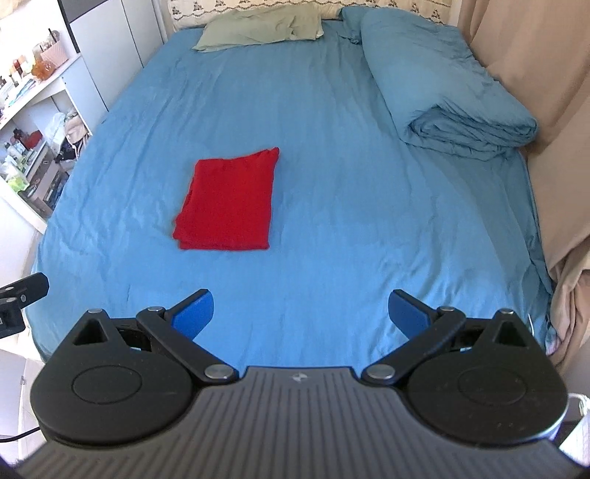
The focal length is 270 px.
Please identify which of the spot at (277, 64) and the spot at (394, 52) is nearest the camera.
A: the spot at (277, 64) B: the spot at (394, 52)
B
What's the straight distance from the spot at (73, 251) over to the spot at (246, 79)?
A: 88 centimetres B: 47 centimetres C: 167 centimetres
A
What's the depth of the spot at (246, 79) in this frame?
A: 96 centimetres B: 152 centimetres C: 61 centimetres
A
What's the range from the camera to the spot at (73, 251)?
A: 106 centimetres B: 57 centimetres
B
What's farther from the viewpoint: the spot at (198, 165) or the spot at (120, 44)?
A: the spot at (120, 44) B: the spot at (198, 165)
A
Find the real distance, not the image one, between the spot at (198, 165) and the spot at (336, 330).
A: 25 centimetres B: 55 centimetres C: 37 centimetres D: 80 centimetres
B
Is it more than 30 centimetres from the camera to the spot at (336, 330)?
A: No B: Yes
B
Could you tell me how far apart the spot at (394, 52) and the spot at (120, 44) really are?
A: 241 centimetres B: 145 centimetres
B
